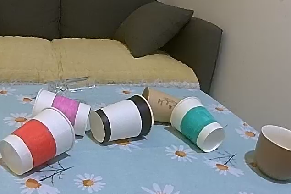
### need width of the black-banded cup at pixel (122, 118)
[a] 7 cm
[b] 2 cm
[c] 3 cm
[a]

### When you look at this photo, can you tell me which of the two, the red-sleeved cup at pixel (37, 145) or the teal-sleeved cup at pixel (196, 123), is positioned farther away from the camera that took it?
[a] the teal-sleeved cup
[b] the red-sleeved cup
[a]

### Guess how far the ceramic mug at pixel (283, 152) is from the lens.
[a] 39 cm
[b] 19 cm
[a]

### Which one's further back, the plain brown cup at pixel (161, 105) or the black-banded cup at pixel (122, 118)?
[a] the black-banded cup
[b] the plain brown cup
[b]

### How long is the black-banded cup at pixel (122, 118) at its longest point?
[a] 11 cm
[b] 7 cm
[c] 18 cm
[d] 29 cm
[a]

